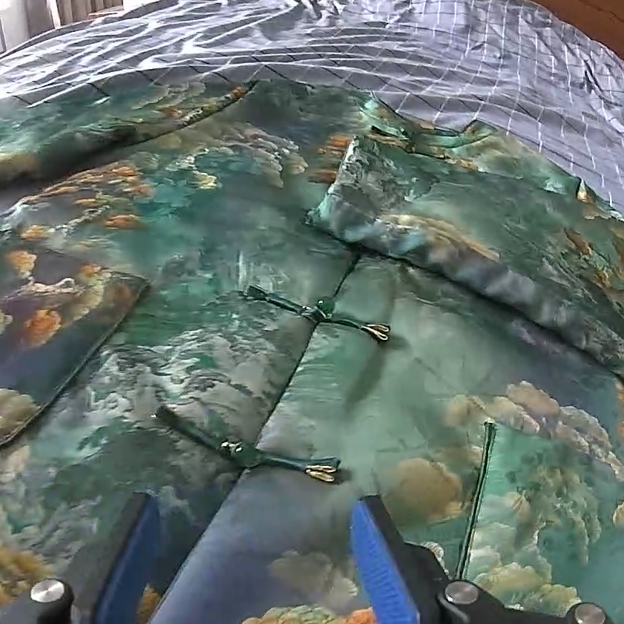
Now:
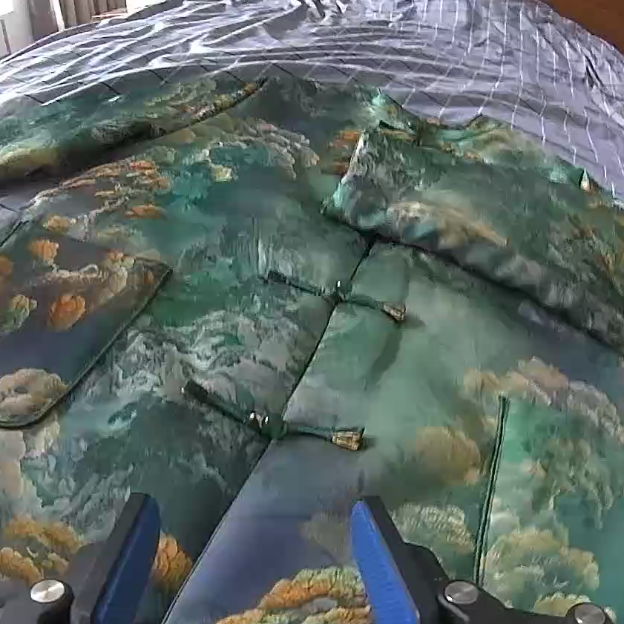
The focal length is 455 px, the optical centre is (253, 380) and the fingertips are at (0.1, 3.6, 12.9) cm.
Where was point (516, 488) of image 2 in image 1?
[498, 522]
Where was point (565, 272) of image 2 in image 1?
[558, 288]
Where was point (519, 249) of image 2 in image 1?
[512, 264]
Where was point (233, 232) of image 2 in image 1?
[213, 245]
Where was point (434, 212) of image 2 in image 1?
[424, 224]
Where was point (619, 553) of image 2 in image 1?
[605, 587]
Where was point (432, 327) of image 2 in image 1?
[417, 349]
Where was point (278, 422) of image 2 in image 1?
[251, 451]
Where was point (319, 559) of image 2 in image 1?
[288, 597]
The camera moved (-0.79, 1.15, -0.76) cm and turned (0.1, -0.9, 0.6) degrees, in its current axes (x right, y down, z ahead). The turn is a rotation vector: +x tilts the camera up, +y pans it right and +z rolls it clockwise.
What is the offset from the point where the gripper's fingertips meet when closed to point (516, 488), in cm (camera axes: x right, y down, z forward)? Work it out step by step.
Match in image 1: (498, 522)
Lens distortion: too large to triangulate
Depth by eye ≈ 16.7 cm
Right of the camera ≈ 11.2 cm
Down from the camera ≈ 4.6 cm
From the fingertips = (right, down, depth) − fingertips = (11.2, 4.6, 16.7) − (0.1, 3.6, 12.9) = (11.1, 1.0, 3.8) cm
Would closing now pinch that exact spot? no
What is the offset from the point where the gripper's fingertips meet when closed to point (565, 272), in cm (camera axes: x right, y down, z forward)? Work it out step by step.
Match in image 1: (558, 288)
Lens distortion: too large to triangulate
Depth by eye ≈ 25.1 cm
Right of the camera ≈ 21.3 cm
Down from the camera ≈ -7.4 cm
From the fingertips = (right, down, depth) − fingertips = (21.3, -7.4, 25.1) − (0.1, 3.6, 12.9) = (21.2, -11.0, 12.2) cm
Would closing now pinch that exact spot? no
